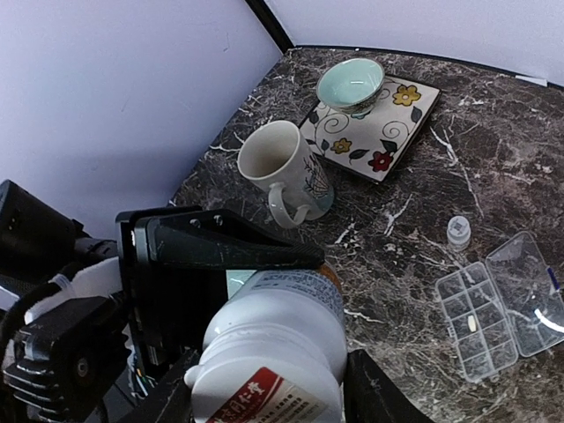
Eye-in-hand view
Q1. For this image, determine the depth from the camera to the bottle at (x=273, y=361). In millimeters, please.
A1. 63 millimeters.

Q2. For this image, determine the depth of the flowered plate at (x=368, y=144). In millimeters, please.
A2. 456 millimeters.

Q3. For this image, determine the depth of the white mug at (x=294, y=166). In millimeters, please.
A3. 352 millimeters.

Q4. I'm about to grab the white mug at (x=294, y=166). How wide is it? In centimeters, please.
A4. It's about 8.3 centimeters across.

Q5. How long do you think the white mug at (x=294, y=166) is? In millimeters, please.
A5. It's 153 millimeters long.

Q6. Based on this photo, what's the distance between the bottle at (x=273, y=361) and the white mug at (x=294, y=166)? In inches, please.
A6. They're about 11.9 inches apart.

